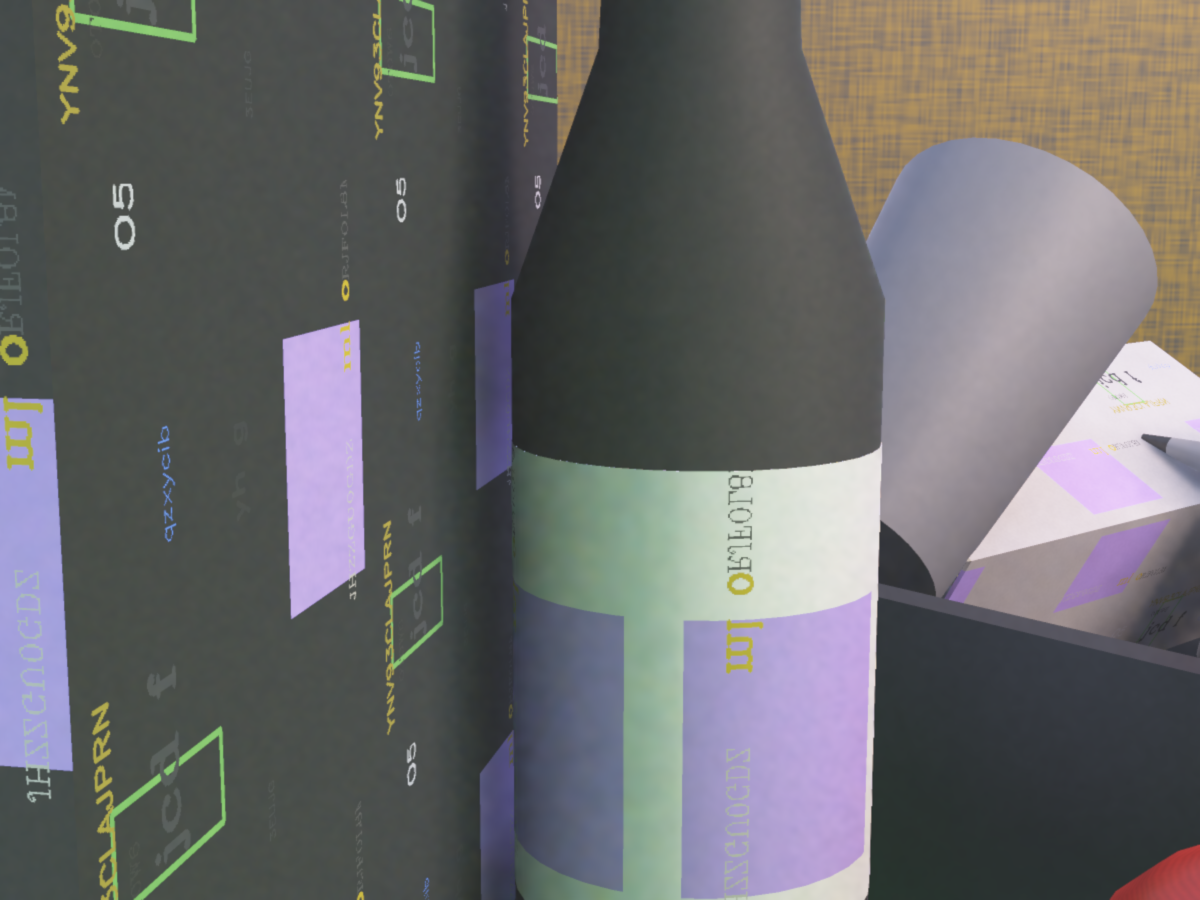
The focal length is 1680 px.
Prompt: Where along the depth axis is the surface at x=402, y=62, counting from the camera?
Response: about 0.232 m

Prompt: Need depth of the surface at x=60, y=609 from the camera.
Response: about 0.146 m

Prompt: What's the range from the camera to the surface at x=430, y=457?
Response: about 0.251 m

